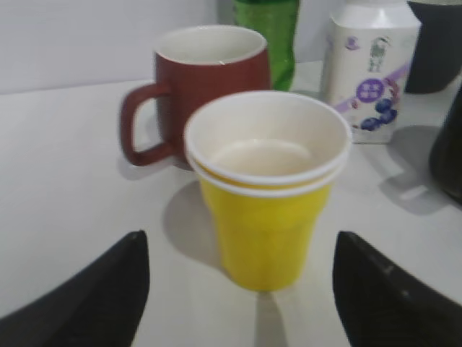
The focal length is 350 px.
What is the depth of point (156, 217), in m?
0.23
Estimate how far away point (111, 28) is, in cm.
37.0
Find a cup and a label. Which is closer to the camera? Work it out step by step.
Cup: at (219, 71), depth ≈ 21.7 cm
Label: at (368, 61), depth ≈ 24.6 cm
Compare the depths: 21.7 < 24.6
Closer to the camera: cup
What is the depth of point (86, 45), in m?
0.38
